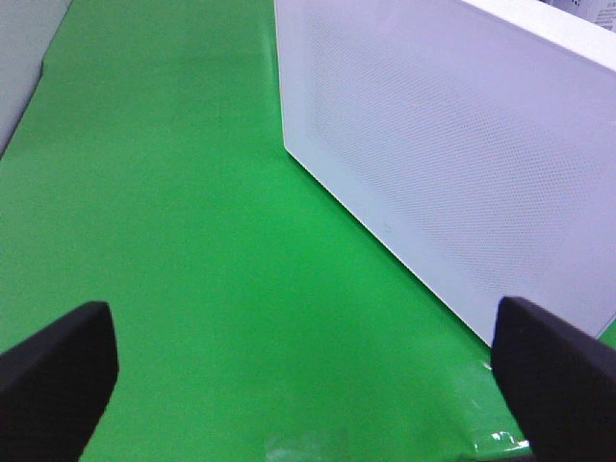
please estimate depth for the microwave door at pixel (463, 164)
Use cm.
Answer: 29.8 cm
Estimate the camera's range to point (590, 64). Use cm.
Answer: 20.1 cm
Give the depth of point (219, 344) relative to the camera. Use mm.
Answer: 396 mm
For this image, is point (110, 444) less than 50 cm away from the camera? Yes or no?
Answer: yes
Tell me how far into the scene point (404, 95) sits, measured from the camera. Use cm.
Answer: 31.5 cm
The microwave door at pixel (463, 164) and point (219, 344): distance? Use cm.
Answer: 24.1 cm
